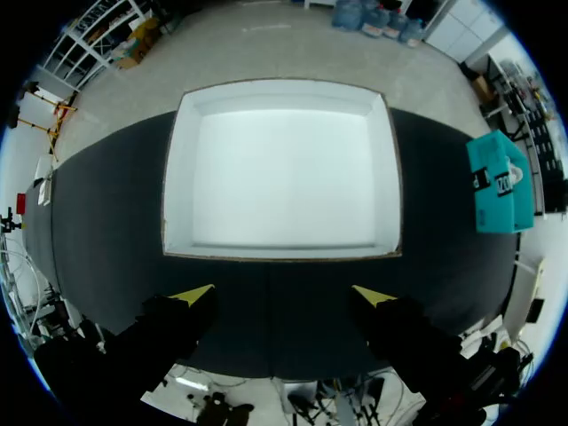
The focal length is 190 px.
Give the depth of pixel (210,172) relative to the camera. Around 349 millimeters.
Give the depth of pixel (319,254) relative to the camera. Around 294 millimeters.
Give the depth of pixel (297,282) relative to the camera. Around 352 millimeters.
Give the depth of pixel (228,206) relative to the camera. Around 348 millimeters.
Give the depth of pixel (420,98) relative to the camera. Around 351 millimeters.
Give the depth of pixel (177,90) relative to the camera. Around 361 millimeters.
